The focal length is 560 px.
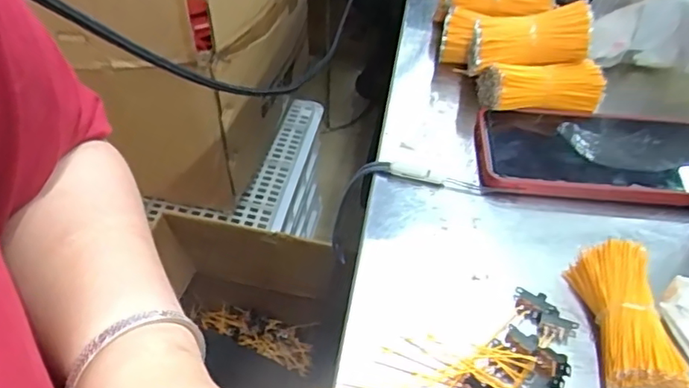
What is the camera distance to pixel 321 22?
1237mm

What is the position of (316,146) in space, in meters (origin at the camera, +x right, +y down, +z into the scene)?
(-0.061, -0.101, 1.208)

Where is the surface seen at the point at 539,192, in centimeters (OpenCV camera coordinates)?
(12.7, -0.1, 37.4)

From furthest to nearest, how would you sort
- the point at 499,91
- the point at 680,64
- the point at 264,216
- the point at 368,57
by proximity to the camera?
1. the point at 368,57
2. the point at 264,216
3. the point at 680,64
4. the point at 499,91

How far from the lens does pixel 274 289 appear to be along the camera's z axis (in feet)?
2.85

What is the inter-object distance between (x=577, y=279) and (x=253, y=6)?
0.55 m

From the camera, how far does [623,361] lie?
10.78 inches

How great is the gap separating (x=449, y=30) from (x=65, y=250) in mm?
337

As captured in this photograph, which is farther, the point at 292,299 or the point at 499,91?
the point at 292,299

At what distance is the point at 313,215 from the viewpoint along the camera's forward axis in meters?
1.31

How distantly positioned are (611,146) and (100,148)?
17.27 inches

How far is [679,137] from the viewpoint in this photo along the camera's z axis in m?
0.48

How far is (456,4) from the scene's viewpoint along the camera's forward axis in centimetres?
46.4

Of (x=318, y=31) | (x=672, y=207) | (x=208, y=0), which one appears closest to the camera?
(x=672, y=207)

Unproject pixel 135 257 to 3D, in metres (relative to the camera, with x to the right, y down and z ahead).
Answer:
(-0.104, 0.032, 0.275)

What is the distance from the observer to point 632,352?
27.7 cm

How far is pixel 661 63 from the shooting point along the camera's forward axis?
476 millimetres

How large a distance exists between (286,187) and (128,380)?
80.9 cm

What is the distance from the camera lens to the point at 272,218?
966 mm

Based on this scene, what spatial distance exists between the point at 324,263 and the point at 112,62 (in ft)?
1.28

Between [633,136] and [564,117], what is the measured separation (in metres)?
0.12

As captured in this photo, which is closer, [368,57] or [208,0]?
[208,0]

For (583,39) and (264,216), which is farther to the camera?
(264,216)
